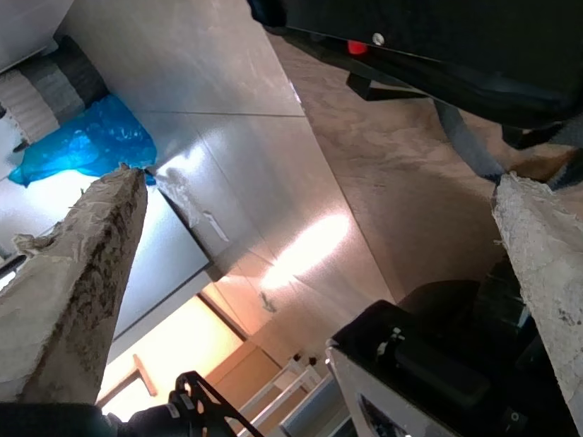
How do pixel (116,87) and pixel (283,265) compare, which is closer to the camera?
pixel (283,265)
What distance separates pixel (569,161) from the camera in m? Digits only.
0.42
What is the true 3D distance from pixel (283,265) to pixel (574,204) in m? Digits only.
1.05
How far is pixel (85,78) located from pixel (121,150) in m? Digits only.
0.31
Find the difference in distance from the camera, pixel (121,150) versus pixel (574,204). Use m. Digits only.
1.38
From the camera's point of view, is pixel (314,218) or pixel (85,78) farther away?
pixel (85,78)
